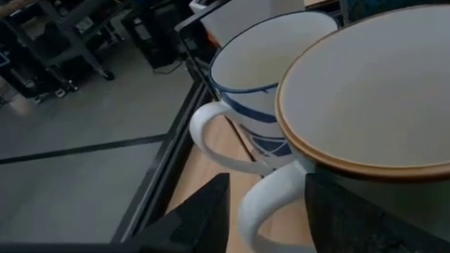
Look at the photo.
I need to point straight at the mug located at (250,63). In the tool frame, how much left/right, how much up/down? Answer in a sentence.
To line the gripper up with the mug located at (250,63) in its own frame, it should move 7 millimeters to the left and 34 millimeters up.
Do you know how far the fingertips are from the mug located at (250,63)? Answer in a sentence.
The mug located at (250,63) lies roughly 106 millimeters from the fingertips.
